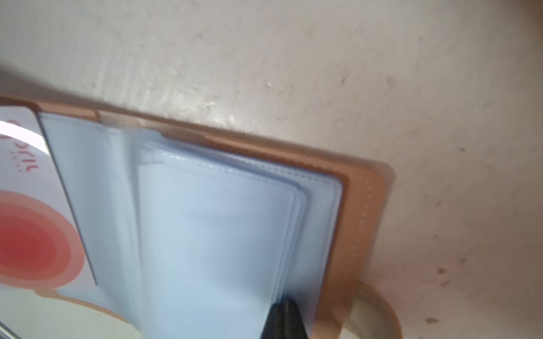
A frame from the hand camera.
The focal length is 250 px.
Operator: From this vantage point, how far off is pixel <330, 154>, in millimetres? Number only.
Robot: 75
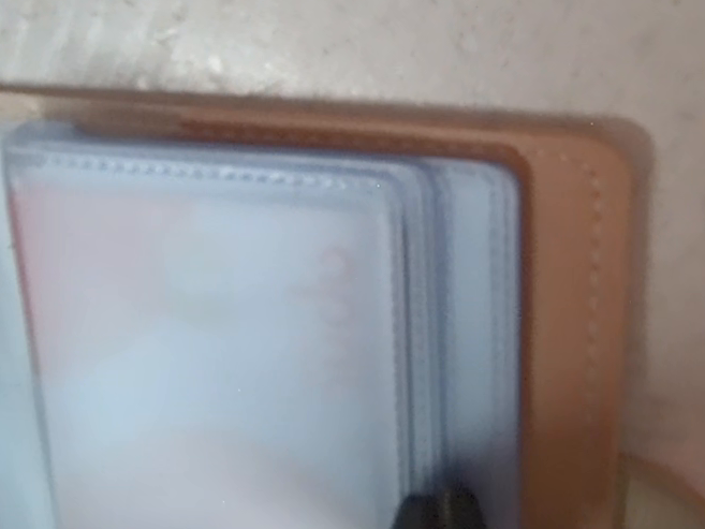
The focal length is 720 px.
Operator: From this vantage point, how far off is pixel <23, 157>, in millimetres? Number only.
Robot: 100
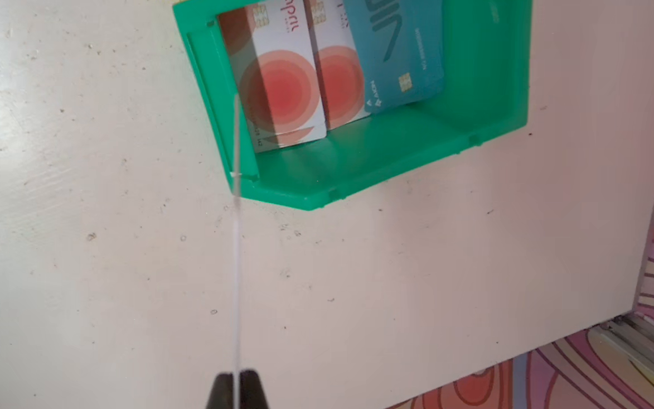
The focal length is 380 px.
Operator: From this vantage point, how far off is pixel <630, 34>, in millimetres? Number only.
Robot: 363
